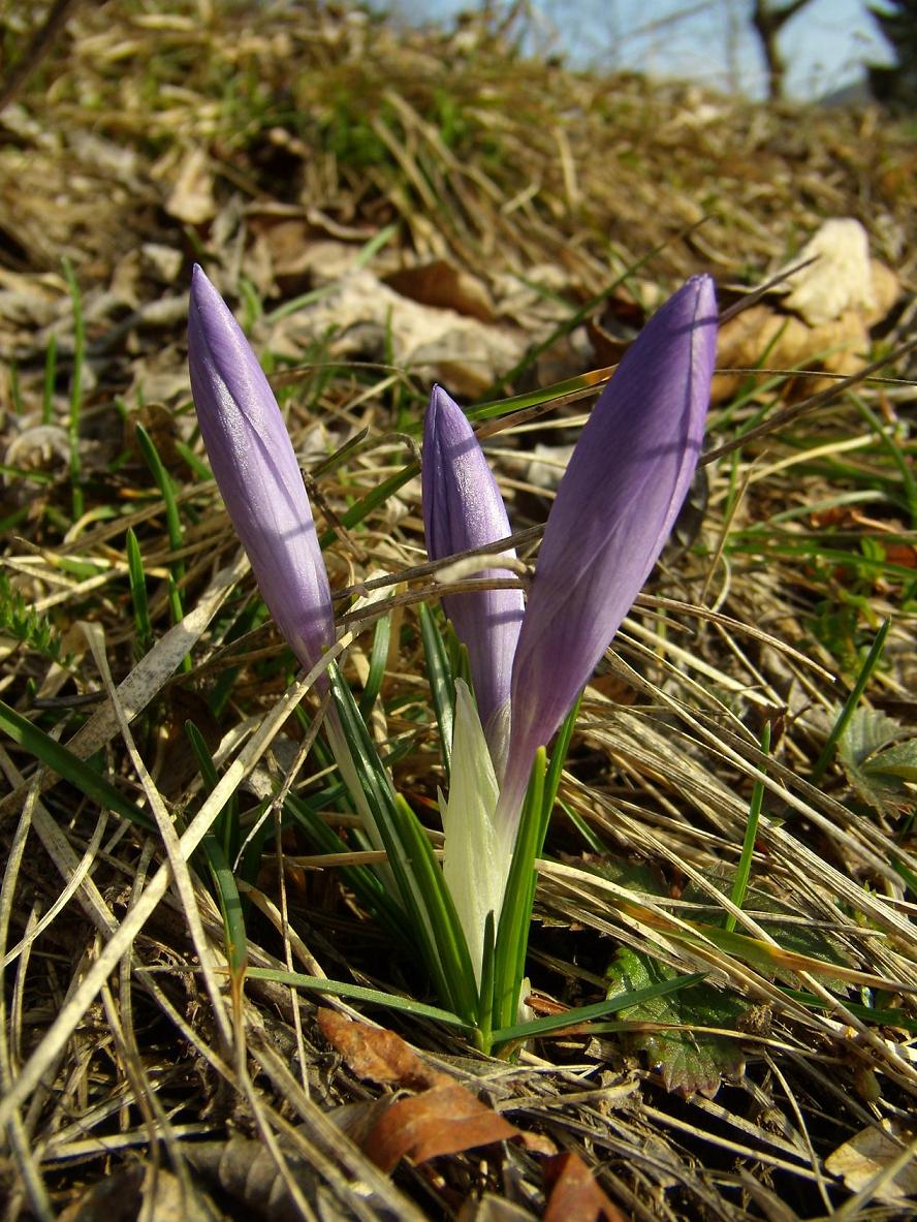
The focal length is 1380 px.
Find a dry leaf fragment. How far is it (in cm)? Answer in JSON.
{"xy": [420, 1110], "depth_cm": 16.6}
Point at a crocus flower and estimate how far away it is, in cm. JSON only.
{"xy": [569, 565], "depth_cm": 16.3}
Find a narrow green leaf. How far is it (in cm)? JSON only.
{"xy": [409, 862], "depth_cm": 18.7}
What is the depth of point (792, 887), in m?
0.21
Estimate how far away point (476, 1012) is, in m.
0.18
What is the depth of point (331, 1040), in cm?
17.7
